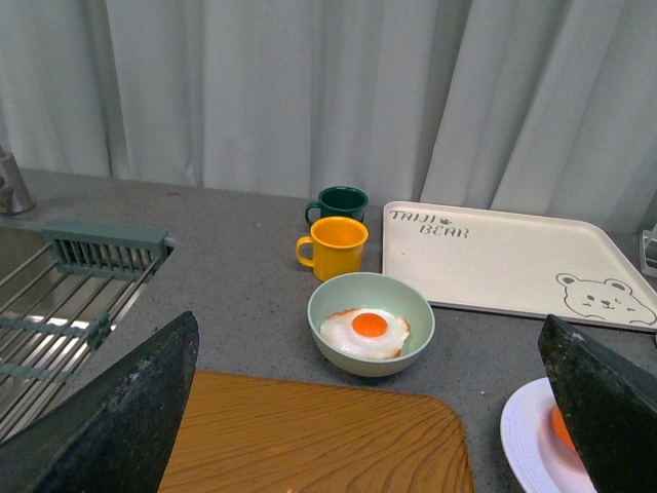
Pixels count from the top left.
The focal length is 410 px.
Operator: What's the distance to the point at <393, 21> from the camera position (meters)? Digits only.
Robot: 0.587
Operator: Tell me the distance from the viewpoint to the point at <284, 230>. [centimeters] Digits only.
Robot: 67.5
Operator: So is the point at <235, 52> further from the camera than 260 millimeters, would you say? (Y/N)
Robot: Y.
